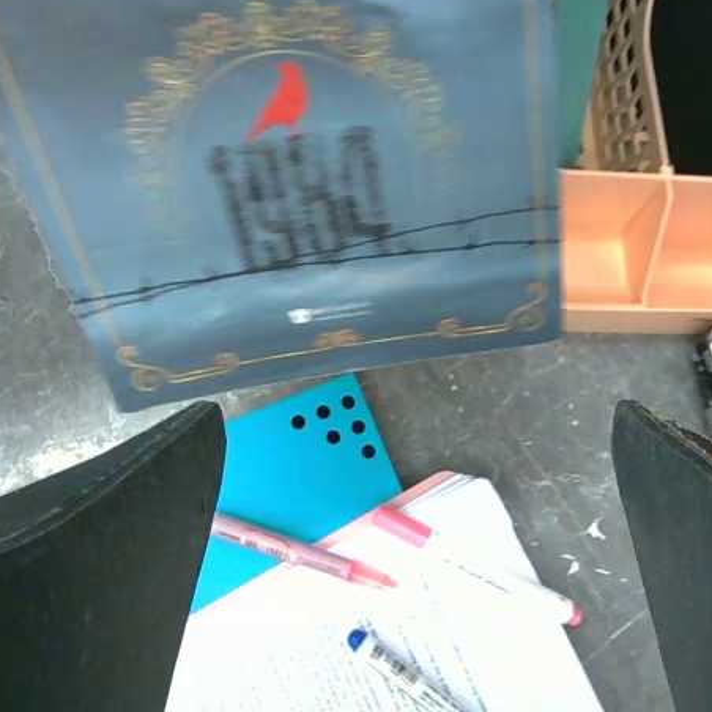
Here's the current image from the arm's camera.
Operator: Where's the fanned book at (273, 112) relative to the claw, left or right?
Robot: Left
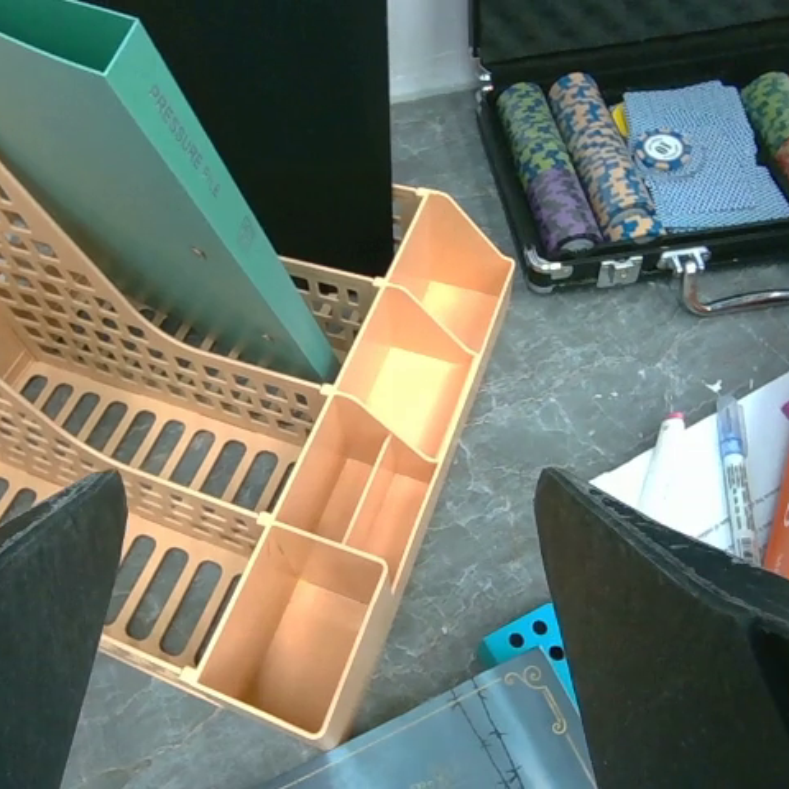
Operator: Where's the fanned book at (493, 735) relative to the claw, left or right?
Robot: Right
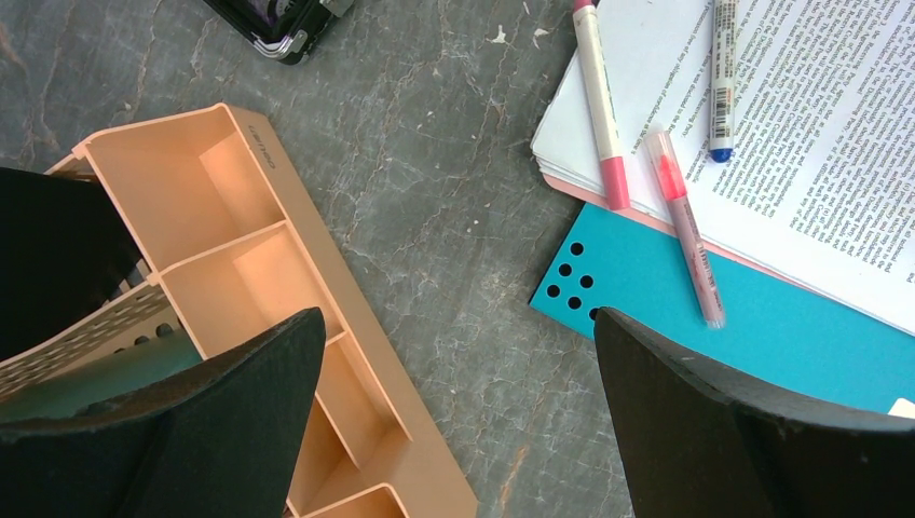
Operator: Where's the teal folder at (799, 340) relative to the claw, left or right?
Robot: Right
